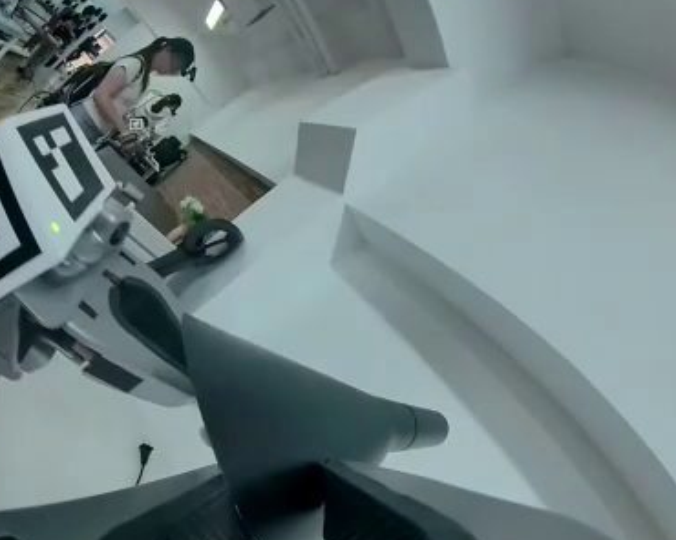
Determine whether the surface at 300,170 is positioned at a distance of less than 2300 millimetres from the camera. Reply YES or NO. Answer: YES
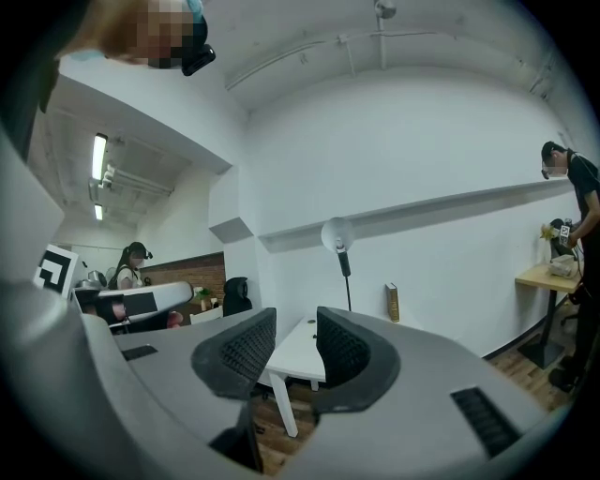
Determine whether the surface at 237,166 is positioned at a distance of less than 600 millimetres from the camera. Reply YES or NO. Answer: NO
